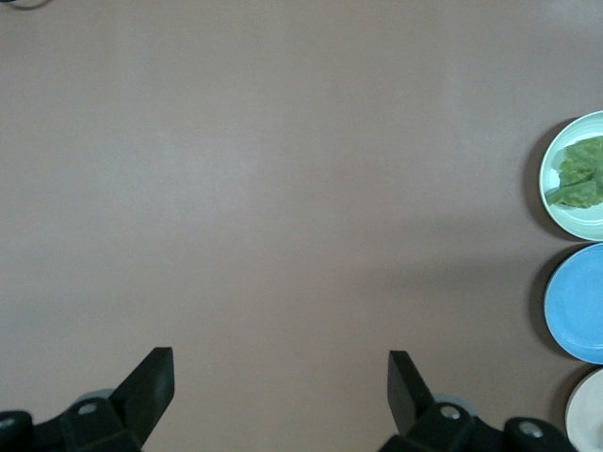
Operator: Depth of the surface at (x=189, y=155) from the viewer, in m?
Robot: Its depth is about 0.597 metres.
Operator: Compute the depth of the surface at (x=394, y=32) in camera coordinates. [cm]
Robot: It's 57.1 centimetres away.
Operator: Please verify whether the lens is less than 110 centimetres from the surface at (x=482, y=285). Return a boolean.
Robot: true
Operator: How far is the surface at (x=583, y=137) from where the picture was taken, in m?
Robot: Roughly 0.564 metres.
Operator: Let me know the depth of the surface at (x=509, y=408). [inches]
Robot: Roughly 24.0 inches.
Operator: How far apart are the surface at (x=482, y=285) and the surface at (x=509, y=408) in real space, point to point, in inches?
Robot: Close to 8.5 inches.
